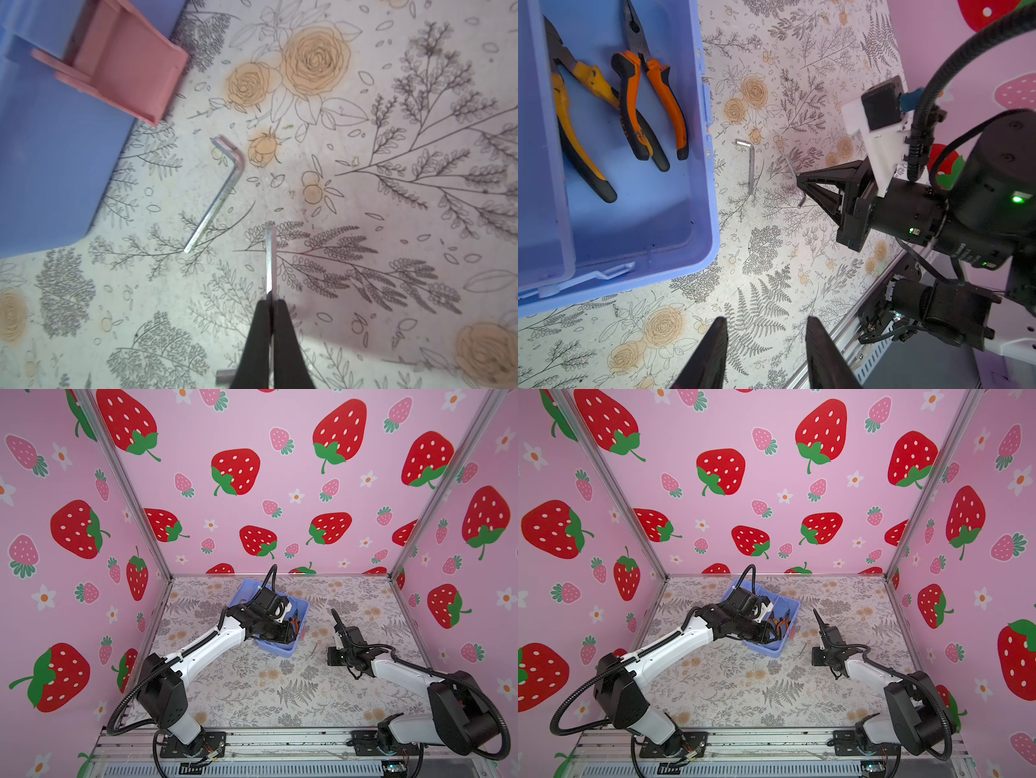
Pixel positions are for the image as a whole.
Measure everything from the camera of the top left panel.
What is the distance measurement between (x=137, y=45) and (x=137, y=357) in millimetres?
180

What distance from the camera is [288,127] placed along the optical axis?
4.95 inches

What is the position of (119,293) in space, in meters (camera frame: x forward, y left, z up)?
(0.157, 0.094, -0.064)

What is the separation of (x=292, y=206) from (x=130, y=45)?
121mm

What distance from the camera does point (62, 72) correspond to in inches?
4.10

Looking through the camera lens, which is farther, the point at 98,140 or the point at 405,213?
the point at 98,140

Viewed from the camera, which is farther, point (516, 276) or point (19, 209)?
point (19, 209)

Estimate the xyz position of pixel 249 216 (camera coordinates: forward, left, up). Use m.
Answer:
(0.131, 0.005, -0.012)

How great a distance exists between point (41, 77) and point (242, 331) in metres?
0.15

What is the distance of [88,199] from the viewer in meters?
0.15

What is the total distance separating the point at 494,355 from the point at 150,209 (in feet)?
0.65

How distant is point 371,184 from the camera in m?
0.11

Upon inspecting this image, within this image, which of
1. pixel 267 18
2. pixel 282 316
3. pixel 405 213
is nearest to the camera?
pixel 282 316

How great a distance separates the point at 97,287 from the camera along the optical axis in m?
0.16

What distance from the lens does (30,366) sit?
180 millimetres

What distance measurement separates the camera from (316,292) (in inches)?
4.61

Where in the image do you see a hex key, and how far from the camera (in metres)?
(270, 258), 0.123 metres

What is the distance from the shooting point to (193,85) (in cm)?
14.6
